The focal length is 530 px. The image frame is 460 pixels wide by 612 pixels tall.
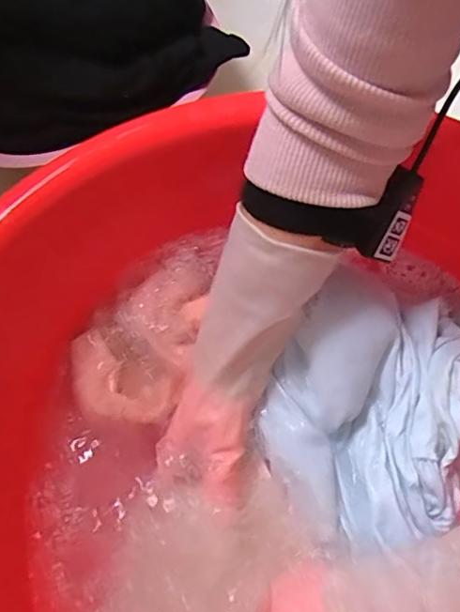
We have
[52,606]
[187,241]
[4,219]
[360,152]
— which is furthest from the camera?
[187,241]

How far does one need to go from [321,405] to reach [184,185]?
0.691 ft

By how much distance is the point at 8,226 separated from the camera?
14.90 inches

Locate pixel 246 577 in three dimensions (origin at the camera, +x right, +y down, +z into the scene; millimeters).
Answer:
(13, 190, 404)

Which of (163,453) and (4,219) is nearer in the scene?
(4,219)

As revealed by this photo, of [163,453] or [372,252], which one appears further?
[163,453]

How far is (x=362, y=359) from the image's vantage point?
40.9 cm

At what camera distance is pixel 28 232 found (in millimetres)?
389

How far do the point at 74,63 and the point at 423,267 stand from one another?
0.40 meters

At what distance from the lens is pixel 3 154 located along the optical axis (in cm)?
51.9

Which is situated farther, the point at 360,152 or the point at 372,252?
the point at 372,252

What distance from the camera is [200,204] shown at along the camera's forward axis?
1.536ft

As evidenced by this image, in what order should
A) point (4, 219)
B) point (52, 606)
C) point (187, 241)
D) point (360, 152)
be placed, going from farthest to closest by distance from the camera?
1. point (187, 241)
2. point (52, 606)
3. point (4, 219)
4. point (360, 152)

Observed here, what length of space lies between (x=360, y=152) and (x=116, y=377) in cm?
28.1

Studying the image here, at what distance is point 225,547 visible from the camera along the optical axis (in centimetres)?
41.5

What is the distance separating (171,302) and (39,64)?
271 millimetres

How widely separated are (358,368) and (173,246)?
0.651ft

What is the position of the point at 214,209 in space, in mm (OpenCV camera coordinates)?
(-14, -89, 479)

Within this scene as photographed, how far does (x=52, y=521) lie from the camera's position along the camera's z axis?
1.465 feet

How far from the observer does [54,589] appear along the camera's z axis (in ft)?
1.41

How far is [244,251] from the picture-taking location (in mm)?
362

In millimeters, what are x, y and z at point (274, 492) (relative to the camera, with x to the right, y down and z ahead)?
(35, 140, 425)

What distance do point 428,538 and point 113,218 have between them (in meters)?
0.34
